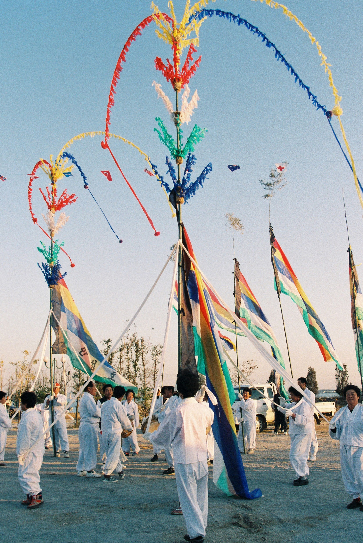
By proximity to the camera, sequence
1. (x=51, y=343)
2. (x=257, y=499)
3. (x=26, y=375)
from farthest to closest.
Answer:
(x=26, y=375)
(x=51, y=343)
(x=257, y=499)

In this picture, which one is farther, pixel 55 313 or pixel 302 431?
pixel 55 313

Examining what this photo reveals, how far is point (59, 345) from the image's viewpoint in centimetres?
1128

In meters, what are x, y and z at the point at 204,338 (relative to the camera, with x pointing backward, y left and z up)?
(-6.52, -0.33, -1.00)

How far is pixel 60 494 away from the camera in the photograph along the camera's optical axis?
23.3 feet

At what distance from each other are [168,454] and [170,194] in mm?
5477

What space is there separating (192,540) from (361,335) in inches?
298

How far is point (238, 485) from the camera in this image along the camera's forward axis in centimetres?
625

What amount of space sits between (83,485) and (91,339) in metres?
4.74

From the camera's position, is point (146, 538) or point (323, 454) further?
point (323, 454)

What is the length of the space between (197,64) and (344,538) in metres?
6.65

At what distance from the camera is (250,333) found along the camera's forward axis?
5749mm

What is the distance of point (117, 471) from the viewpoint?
896 cm

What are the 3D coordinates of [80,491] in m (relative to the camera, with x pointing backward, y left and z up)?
(-7.32, 1.68, -3.66)

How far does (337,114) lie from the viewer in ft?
17.8

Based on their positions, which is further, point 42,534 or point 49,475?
point 49,475

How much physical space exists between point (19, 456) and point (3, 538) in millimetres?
1472

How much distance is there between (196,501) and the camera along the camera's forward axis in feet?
14.8

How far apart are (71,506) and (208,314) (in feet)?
11.1

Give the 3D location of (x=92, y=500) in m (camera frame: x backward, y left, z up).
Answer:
(-6.67, 1.35, -3.47)

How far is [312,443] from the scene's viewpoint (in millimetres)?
10282

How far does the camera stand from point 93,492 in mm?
7232

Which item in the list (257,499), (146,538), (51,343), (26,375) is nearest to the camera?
(146,538)
